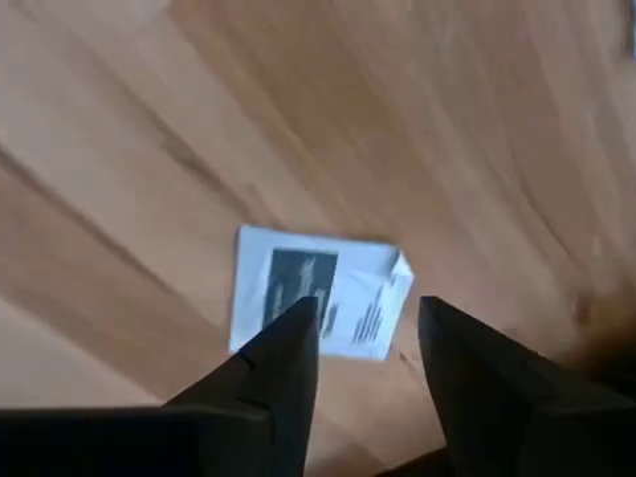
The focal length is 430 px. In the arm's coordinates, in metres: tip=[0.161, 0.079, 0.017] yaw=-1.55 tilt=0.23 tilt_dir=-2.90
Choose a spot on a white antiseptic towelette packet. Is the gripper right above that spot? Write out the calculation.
White antiseptic towelette packet: pixel (354, 273)
Going straight down, the gripper lands at: (362, 246)
Offset right in the image: about -0.002 m
Offset up in the image: about -0.011 m
Image right, in the arm's axes = (cos(yaw), sin(yaw)) = (cos(-1.55), sin(-1.55)) = (0.021, -1.000)
Image up, in the arm's axes = (-sin(yaw), cos(yaw)) = (1.000, 0.021)
Move = offset right * image right + offset up * image up = -0.002 * (0.021, -1.000) + (-0.011) * (1.000, 0.021) = (-0.011, 0.002) m
New position = tip + move = (0.161, 0.079) + (-0.011, 0.002) = (0.150, 0.081) m
Distance to move = sqrt((-0.011)^2 + 0.002^2) = 0.011 m
Lined up (within 0.02 m)? 0.011 < 0.02, so yes
